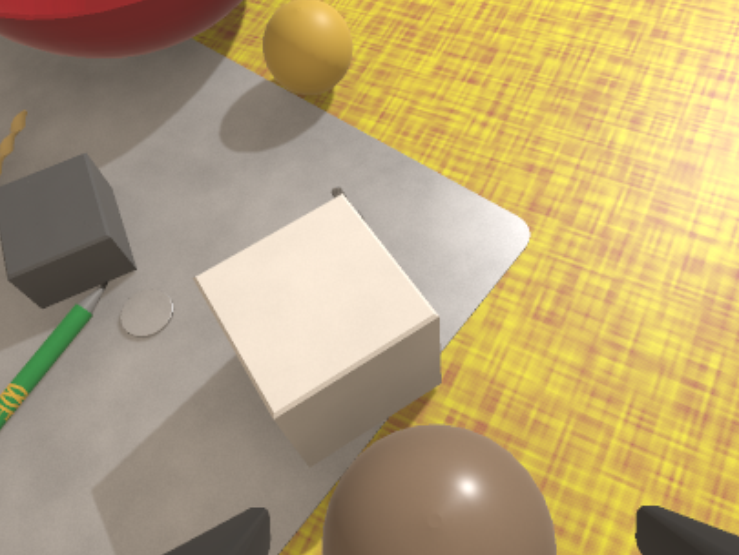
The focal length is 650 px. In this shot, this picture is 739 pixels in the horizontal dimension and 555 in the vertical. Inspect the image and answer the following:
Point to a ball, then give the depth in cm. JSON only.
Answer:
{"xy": [438, 544], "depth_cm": 15.5}

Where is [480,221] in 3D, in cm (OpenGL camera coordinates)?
(4.8, 2.4, -28.0)

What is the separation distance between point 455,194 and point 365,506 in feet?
0.525

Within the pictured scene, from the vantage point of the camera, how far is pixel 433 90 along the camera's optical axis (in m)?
0.323

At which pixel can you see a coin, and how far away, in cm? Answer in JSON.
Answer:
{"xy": [146, 313], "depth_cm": 27.2}

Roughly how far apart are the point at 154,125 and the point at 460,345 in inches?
7.63

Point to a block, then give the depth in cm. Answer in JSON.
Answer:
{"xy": [61, 232], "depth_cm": 26.6}

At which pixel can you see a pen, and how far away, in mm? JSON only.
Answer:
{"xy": [13, 395], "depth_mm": 253}

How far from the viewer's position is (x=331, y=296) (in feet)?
0.663

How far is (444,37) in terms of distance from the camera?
1.120 feet

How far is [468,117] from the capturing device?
312 millimetres

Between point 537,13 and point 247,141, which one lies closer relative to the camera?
point 247,141

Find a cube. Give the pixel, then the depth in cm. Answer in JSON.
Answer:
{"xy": [325, 327], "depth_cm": 19.7}

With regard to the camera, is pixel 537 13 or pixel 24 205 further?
pixel 537 13

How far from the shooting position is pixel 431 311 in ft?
0.642

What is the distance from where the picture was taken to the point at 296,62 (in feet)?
0.977

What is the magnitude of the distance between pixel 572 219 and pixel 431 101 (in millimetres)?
93

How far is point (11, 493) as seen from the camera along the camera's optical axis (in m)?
0.240

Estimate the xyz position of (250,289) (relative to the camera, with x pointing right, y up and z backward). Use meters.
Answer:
(-0.038, -0.004, -0.207)

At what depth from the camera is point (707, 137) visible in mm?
291

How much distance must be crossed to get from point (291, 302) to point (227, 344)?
0.071 m
